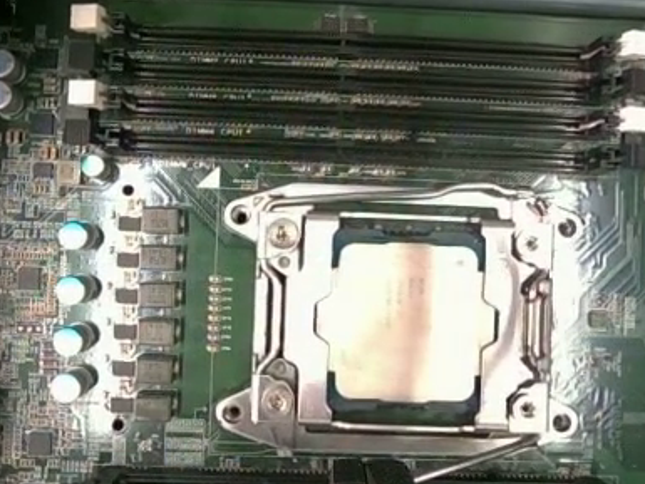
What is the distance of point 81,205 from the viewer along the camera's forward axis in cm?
18.8

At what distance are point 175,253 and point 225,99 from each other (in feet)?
0.149

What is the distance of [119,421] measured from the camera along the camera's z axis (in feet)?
0.614

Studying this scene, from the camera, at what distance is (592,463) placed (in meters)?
0.192

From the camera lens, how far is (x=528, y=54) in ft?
0.627

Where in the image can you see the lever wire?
(500, 451)

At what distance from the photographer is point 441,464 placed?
0.617 ft

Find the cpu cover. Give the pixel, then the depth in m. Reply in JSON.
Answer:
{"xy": [535, 325], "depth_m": 0.186}

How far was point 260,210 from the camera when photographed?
7.39 inches

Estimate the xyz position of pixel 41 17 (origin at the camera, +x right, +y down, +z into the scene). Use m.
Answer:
(-0.081, -0.064, 0.189)

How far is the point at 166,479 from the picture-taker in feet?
0.605

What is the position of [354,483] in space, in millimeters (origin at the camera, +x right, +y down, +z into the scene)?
(7, 53, 146)

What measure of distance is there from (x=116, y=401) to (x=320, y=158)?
8.9cm

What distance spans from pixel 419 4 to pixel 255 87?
0.176 feet

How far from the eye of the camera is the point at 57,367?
7.34 inches

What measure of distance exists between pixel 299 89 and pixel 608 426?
0.132 meters
